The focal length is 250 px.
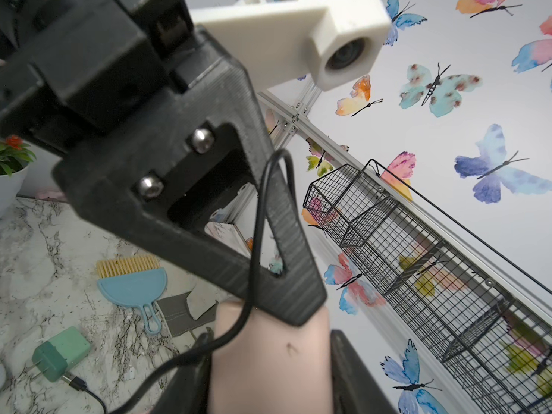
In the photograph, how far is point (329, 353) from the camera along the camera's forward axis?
0.273 feet

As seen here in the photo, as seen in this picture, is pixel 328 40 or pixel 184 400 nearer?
pixel 184 400

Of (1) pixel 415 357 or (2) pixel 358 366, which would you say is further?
(1) pixel 415 357

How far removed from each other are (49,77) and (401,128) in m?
0.66

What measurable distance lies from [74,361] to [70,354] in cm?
1.2

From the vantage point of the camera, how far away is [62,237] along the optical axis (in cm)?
44.2

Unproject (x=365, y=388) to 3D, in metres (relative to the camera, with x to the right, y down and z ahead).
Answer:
(0.024, 0.046, 0.070)

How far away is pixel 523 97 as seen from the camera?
477 millimetres

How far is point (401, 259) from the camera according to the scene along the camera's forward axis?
21.07 inches

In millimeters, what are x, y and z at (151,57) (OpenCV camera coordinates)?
(-34, -38, 66)

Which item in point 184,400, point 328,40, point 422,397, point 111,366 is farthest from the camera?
point 422,397

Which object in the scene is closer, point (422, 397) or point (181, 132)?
point (181, 132)

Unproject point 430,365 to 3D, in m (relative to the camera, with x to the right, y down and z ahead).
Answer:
(0.299, 0.288, 0.504)

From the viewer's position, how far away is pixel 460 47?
54.7cm

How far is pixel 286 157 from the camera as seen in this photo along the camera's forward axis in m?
0.08

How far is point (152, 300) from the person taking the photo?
1.488 ft

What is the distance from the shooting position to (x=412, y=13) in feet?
2.02

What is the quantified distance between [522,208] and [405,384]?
0.38 m

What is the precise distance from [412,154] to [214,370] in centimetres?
61.3

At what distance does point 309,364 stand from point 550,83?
64.9 centimetres

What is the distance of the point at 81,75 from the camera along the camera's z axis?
0.06m

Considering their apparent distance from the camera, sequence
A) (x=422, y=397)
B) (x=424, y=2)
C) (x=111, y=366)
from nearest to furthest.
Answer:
(x=111, y=366) → (x=422, y=397) → (x=424, y=2)
